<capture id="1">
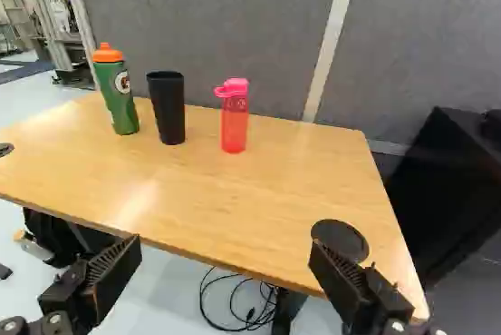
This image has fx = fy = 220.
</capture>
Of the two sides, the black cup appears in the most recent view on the left.
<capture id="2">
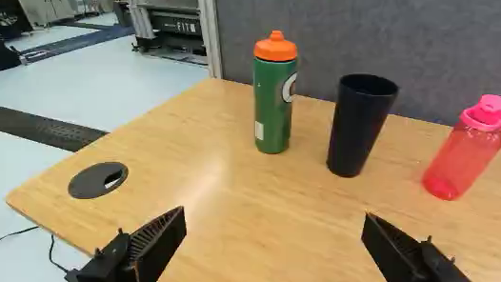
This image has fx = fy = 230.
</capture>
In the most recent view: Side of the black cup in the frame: right.
